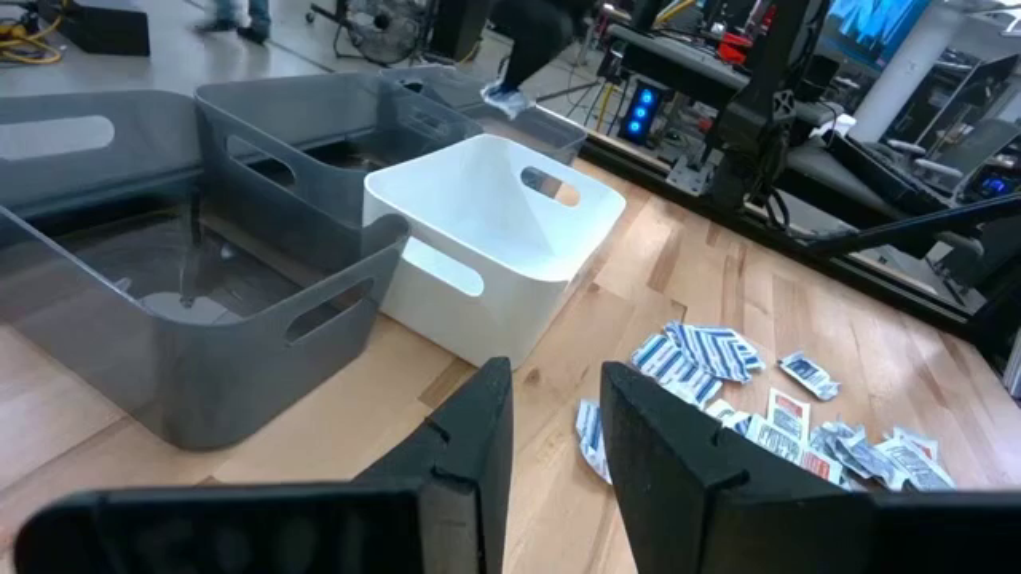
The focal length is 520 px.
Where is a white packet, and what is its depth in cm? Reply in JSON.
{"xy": [788, 412], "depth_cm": 40.1}
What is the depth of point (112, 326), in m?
0.200
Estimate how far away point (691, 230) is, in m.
0.697
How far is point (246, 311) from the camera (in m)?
0.308
